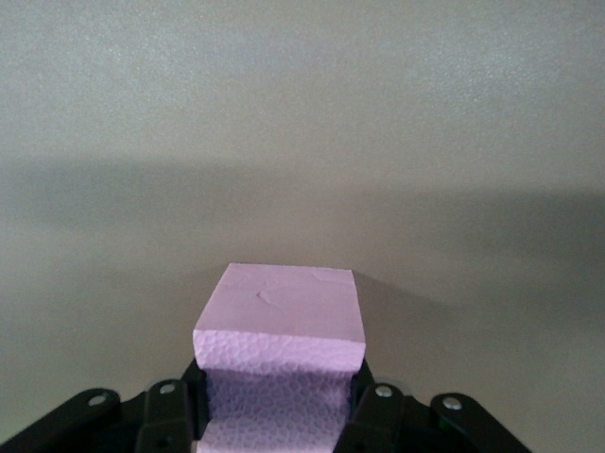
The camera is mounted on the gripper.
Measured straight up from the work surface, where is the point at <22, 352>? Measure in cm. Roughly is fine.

Its height is 0 centimeters.

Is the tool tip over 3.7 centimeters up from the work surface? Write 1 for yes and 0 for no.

0.

